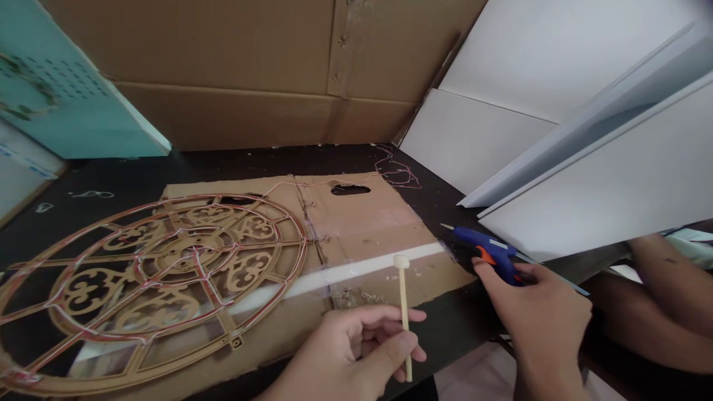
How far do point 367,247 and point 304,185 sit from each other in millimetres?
201

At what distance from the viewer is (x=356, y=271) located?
235mm

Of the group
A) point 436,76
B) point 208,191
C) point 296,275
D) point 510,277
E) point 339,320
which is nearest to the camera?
point 339,320

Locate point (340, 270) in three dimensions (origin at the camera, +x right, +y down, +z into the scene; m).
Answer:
(-0.018, 0.120, 0.234)

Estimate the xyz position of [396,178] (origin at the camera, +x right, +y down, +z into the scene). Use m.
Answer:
(0.107, -0.076, 0.446)

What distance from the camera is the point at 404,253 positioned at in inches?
10.86

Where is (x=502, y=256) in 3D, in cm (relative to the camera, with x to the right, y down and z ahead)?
(22.8, 11.2, 27.4)

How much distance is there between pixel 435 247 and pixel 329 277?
0.181 metres

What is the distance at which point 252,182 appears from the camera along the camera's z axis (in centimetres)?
34.0

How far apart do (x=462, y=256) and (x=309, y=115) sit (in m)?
0.489

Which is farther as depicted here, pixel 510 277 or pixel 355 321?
pixel 510 277

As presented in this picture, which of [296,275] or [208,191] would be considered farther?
[208,191]

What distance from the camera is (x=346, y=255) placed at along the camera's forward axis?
9.96 inches

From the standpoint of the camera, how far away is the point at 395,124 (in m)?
0.553

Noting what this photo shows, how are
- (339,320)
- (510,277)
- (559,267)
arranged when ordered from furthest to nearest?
(559,267)
(510,277)
(339,320)

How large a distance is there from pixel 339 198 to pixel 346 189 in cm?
4.2

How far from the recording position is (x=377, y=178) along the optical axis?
429 mm

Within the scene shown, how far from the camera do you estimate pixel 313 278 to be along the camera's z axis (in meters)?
0.219

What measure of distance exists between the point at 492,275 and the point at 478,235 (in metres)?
0.089

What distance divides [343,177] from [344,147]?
22.2 cm

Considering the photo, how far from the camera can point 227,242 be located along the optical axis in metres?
0.247

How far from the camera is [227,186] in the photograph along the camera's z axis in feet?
1.051
